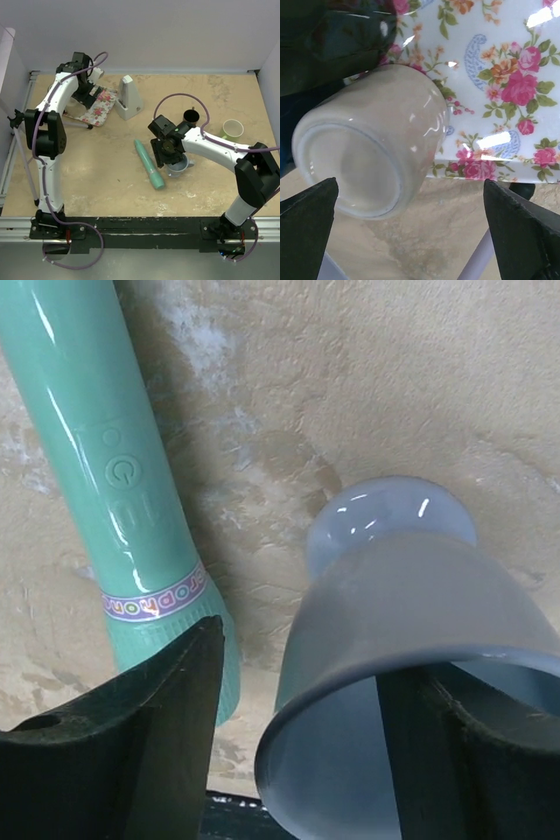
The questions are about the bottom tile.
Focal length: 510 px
Relative to my fingertips, how far to the side is the teal stick located at (107, 478)?
(A) 53mm to the right (B) 53mm to the left
B
Relative to my fingertips, how far to the side is the mug located at (417, 595)?
(A) 30mm to the right (B) 30mm to the left
A
Tell me the distance between the camera and the teal stick located at (107, 478).
(A) 77mm (B) 143mm
B
From where this photo was taken, how far away is the mug located at (417, 595)?
(A) 87mm (B) 126mm
B
